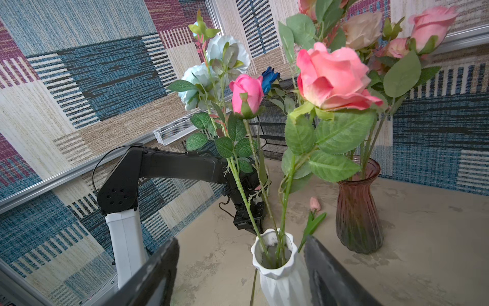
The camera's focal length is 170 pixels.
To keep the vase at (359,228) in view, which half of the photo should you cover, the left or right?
left

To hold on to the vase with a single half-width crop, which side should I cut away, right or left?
left

